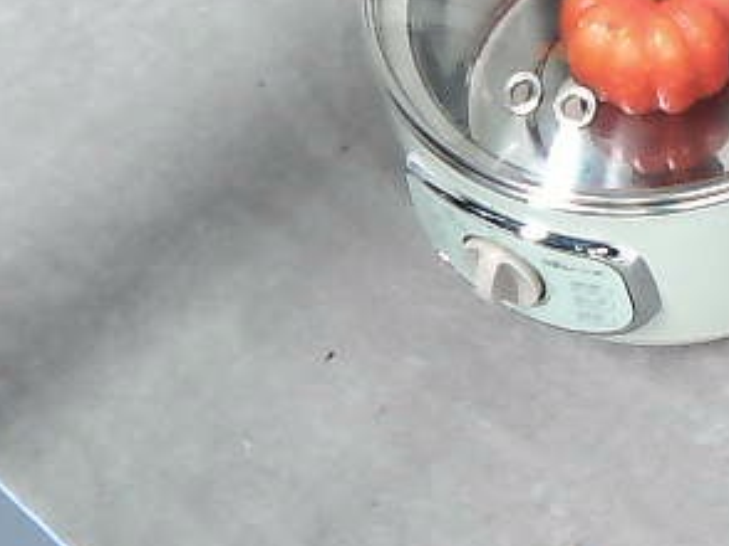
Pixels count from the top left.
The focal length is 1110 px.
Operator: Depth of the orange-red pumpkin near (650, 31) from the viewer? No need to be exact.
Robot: Around 47 centimetres
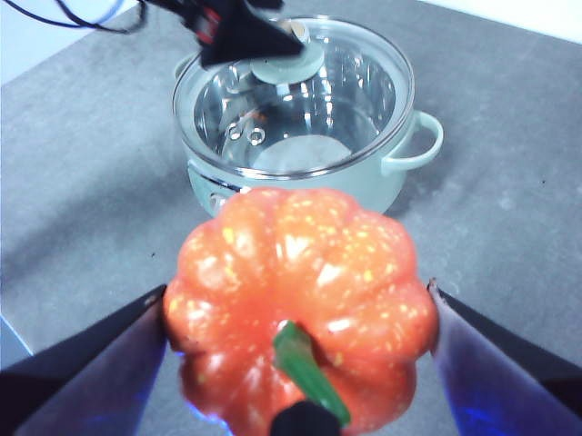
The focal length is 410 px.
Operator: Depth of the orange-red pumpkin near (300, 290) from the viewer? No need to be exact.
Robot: Around 11 centimetres
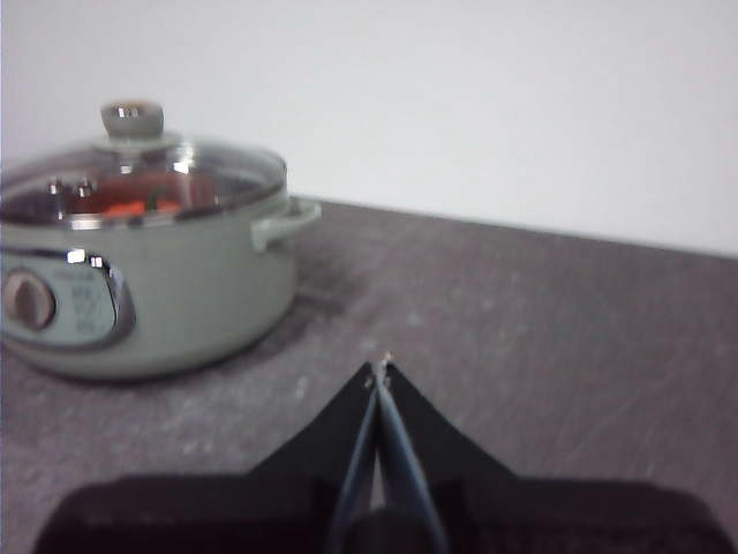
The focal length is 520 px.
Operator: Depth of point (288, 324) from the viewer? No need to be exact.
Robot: Around 49 centimetres
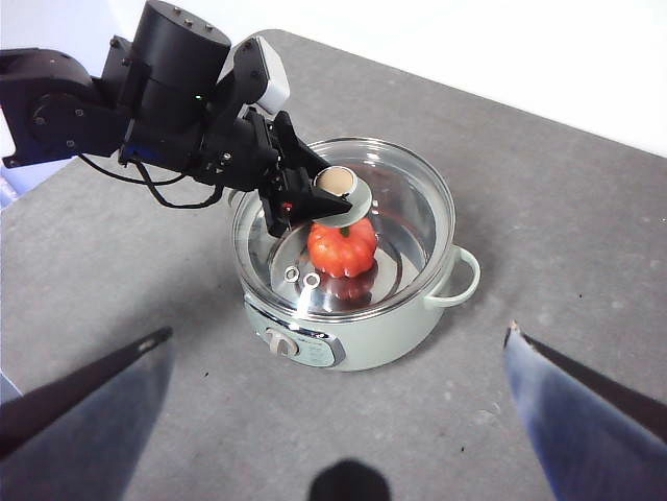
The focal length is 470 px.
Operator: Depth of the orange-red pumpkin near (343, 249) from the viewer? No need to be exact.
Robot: Around 52 centimetres
